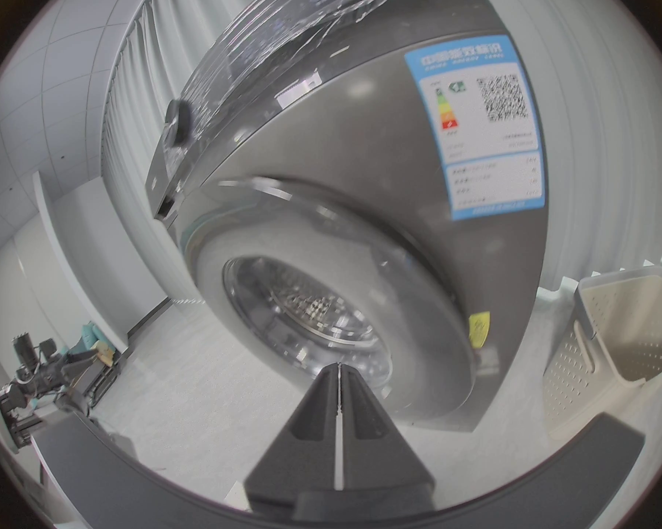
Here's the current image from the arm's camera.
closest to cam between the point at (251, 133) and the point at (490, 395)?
point at (251, 133)
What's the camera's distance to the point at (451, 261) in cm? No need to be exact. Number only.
13
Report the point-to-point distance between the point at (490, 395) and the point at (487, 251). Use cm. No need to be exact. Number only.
27
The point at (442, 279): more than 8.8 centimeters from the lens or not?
Yep
